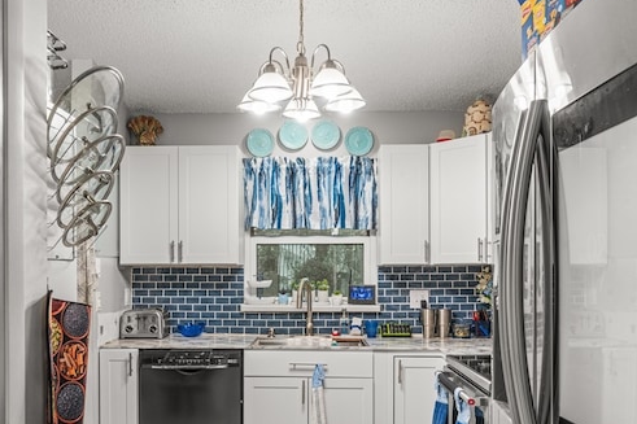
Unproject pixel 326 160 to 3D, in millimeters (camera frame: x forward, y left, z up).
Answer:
(4434, -56, 394)

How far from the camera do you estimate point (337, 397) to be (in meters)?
3.69

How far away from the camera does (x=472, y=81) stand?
12.6 feet

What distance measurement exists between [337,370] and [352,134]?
1.80 meters

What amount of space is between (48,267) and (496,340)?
125cm

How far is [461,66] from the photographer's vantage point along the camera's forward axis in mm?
3561

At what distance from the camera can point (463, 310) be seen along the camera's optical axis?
4398 mm

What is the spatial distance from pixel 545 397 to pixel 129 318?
3545 mm

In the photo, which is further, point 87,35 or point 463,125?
point 463,125

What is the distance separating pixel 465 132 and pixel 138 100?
2.34 meters

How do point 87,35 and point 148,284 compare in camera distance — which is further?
point 148,284

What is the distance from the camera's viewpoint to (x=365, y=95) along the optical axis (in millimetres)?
4135

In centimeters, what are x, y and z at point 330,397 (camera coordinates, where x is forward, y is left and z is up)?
(369, -7, -120)

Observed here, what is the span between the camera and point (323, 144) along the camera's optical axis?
4.47m

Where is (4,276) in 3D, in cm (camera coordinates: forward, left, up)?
(135, 76, -16)

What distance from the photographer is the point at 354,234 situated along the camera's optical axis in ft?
14.8

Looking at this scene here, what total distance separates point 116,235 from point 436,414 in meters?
2.57

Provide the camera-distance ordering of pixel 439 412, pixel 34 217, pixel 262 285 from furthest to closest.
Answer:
pixel 262 285 > pixel 439 412 > pixel 34 217

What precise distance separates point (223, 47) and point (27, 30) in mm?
1757

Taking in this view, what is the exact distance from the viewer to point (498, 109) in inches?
53.3

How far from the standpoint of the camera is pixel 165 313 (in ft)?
14.3

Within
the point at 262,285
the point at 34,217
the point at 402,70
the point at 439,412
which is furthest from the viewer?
the point at 262,285

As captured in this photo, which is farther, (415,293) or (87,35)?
(415,293)
